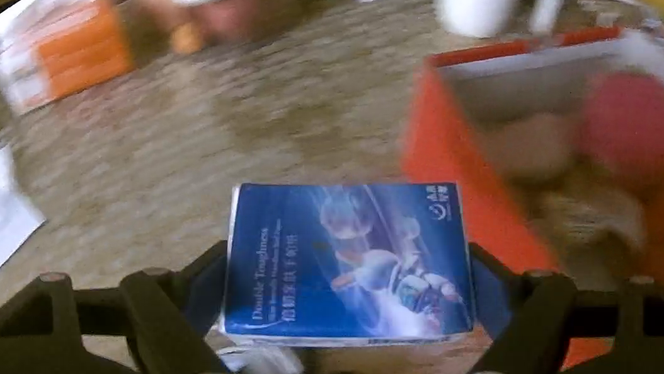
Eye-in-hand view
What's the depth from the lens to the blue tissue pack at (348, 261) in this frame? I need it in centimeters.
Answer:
Looks like 13 cm.
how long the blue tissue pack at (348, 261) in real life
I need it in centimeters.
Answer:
Estimated 7 cm.
